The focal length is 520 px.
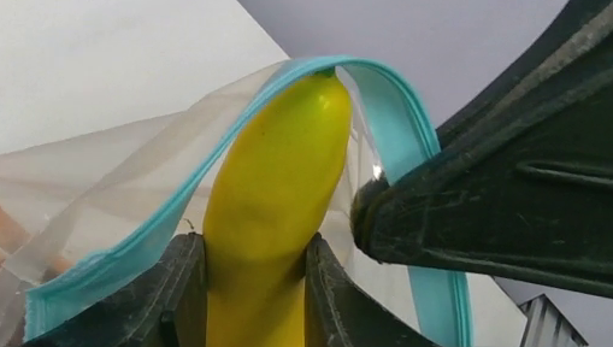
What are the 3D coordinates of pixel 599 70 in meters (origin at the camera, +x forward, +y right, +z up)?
(0.103, 0.056, 0.020)

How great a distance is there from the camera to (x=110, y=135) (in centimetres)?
45.1

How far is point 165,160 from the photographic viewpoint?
461mm

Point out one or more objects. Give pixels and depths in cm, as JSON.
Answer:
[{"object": "yellow banana", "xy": [276, 176], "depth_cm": 12.4}, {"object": "light-blue zipper", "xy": [399, 123], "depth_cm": 12.4}]

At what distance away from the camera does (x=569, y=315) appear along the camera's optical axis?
74.4 centimetres

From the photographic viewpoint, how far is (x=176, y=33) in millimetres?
591

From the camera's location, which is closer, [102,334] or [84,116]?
[102,334]

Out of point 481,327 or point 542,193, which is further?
point 481,327

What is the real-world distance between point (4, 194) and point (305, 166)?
34.2cm

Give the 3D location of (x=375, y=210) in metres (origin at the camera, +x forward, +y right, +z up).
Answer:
(0.109, 0.014, -0.008)

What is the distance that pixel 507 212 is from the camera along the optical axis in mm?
110

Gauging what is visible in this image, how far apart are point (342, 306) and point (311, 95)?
0.051 metres

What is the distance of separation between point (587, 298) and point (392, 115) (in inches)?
28.03

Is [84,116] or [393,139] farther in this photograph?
[84,116]

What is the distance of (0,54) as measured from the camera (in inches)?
17.64

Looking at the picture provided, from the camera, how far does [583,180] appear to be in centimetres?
10.7

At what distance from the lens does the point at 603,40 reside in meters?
0.110

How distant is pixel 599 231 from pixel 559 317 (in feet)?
2.372
